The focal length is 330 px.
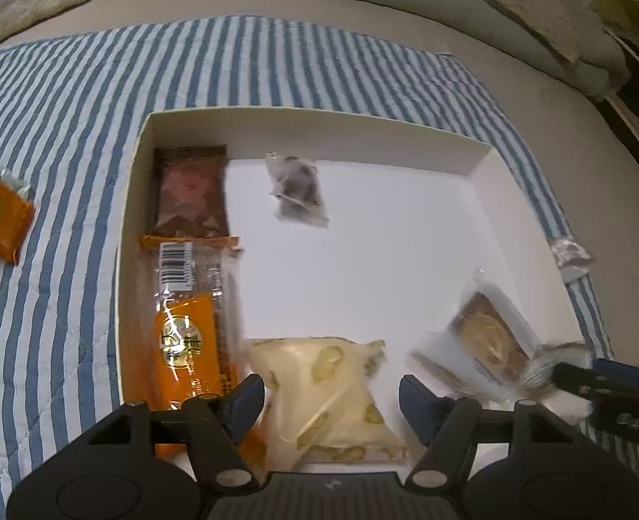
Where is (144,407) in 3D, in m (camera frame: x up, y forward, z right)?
(-0.042, 0.082, -0.053)

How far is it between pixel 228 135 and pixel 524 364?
269mm

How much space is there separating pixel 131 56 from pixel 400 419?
1.510 ft

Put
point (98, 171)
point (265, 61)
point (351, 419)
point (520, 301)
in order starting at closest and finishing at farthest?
point (351, 419) → point (98, 171) → point (520, 301) → point (265, 61)

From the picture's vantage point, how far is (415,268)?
0.815 feet

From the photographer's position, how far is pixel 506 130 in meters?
0.37

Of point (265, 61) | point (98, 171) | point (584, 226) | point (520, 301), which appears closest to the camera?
point (98, 171)

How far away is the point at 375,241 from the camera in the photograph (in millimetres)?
250

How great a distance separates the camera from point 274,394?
0.479 feet

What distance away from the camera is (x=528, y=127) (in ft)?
1.62

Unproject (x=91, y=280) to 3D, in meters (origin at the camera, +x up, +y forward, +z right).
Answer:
(-0.008, 0.179, -0.150)

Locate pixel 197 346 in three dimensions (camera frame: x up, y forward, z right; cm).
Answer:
(-4.0, 14.9, -6.0)

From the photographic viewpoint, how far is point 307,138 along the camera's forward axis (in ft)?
0.84

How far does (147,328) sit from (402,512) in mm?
168

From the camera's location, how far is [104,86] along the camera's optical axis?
0.872 ft

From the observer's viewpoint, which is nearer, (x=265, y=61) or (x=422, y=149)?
(x=422, y=149)

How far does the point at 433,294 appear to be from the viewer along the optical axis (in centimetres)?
24.1

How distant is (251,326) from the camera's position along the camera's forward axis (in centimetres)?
19.4

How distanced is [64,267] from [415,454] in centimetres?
26.7

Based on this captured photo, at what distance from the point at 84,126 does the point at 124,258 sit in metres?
0.20

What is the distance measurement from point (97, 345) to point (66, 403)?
0.04 m

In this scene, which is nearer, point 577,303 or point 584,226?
point 577,303
